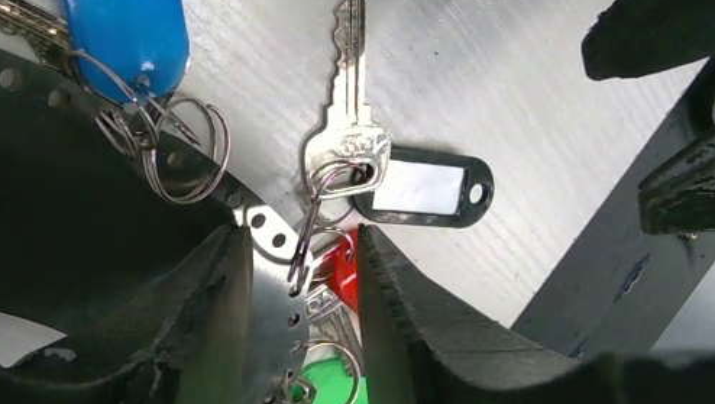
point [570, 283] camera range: 26.8 centimetres
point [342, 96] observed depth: 15.8 centimetres
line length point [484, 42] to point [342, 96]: 5.0 centimetres
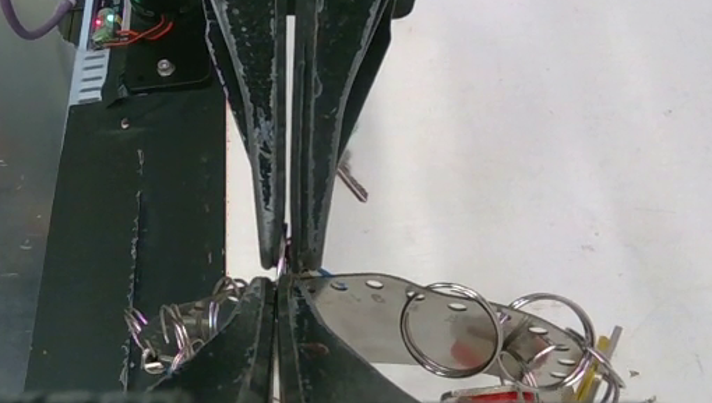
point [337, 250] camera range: 39.2 centimetres
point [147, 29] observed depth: 47.9 centimetres
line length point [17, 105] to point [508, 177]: 38.0 centimetres
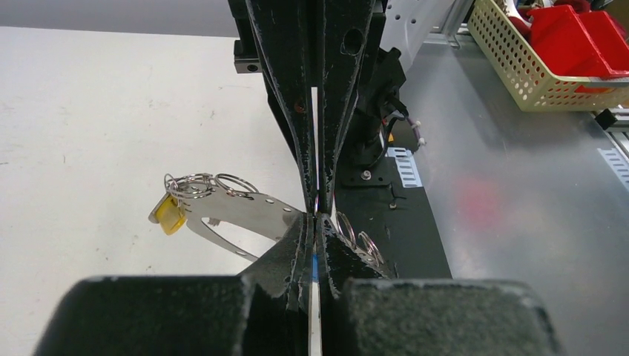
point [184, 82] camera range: 50.1 centimetres
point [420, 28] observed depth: 36.2 centimetres
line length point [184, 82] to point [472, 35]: 56.9 centimetres
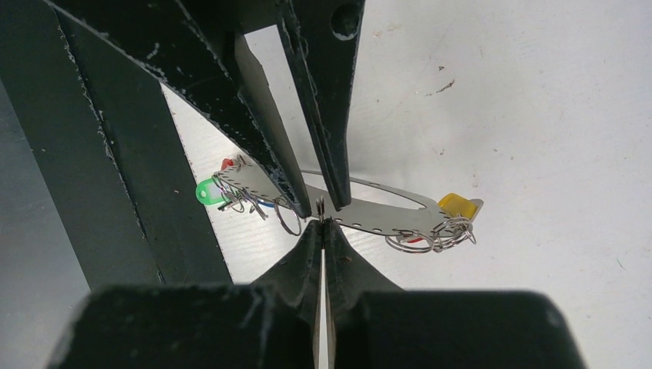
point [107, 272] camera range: 30.1 centimetres
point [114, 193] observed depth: 29.2 centimetres
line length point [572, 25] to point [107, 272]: 46.0 centimetres
